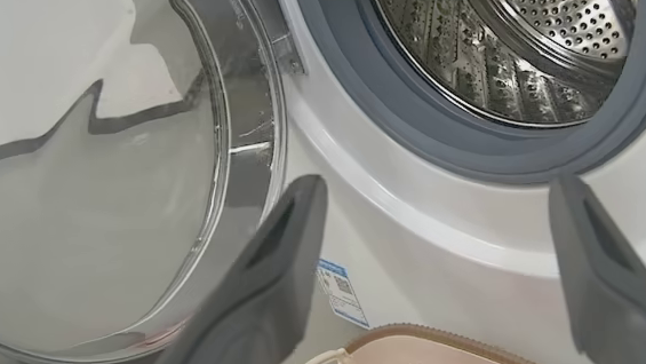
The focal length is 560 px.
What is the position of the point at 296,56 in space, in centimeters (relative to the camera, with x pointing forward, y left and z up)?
(50.5, 2.3, 11.3)

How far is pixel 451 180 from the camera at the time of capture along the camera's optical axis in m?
0.464

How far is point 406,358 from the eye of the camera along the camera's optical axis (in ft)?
1.782

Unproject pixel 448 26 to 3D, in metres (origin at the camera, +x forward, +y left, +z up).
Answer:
(0.599, -0.140, 0.173)

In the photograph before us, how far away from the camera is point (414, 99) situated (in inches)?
18.64

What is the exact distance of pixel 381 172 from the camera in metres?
0.517

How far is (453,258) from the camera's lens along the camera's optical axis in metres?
0.485

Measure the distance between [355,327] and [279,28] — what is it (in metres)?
0.415

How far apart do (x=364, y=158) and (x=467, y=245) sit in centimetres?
12.3

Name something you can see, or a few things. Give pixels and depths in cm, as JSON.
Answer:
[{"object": "small blue label", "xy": [342, 291], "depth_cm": 67.9}]

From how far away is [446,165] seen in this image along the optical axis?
17.84 inches

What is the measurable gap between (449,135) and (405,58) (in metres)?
0.087

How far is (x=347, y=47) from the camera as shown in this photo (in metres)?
0.466

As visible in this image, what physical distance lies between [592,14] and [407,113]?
30.5cm

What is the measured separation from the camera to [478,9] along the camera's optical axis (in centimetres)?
62.7
